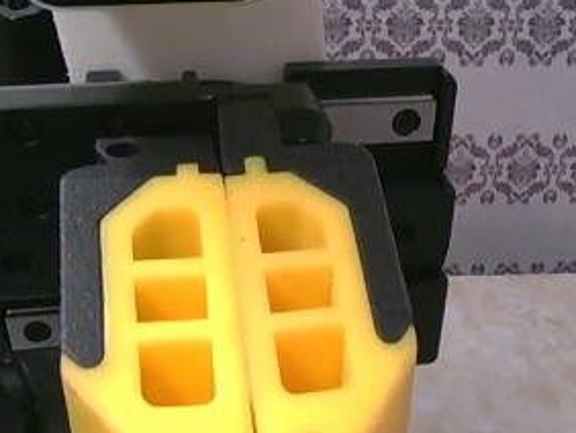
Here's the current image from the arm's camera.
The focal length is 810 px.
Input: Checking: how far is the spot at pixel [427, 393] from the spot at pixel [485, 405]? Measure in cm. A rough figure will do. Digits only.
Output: 4
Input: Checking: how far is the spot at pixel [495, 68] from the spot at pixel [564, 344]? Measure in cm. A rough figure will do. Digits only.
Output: 24
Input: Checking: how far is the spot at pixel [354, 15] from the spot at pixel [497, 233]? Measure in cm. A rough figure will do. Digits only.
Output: 25
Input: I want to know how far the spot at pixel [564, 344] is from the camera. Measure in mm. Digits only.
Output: 620
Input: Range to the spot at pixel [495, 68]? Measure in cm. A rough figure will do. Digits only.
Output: 70
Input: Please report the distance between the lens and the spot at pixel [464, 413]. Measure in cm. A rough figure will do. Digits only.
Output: 55
